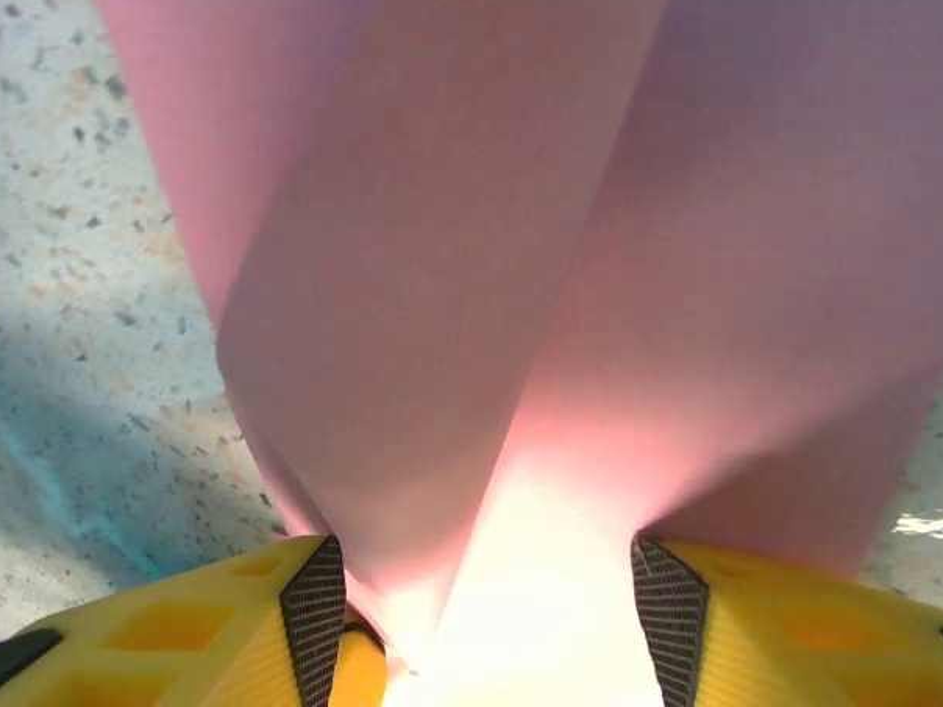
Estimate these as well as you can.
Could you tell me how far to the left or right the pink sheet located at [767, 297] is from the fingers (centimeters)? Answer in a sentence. The left/right displacement of the pink sheet located at [767, 297] relative to the tool tip is 2.8 centimeters right.
